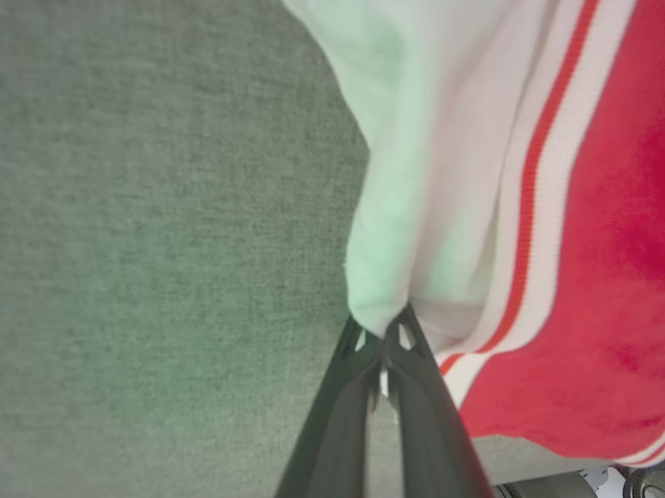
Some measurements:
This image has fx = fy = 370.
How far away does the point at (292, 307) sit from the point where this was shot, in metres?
~0.090 m
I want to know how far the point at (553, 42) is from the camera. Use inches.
~2.3 in
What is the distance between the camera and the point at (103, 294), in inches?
~3.3 in
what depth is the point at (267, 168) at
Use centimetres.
~7.4 cm
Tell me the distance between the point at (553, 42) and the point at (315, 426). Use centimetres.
~7.8 cm
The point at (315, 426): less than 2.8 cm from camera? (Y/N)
N
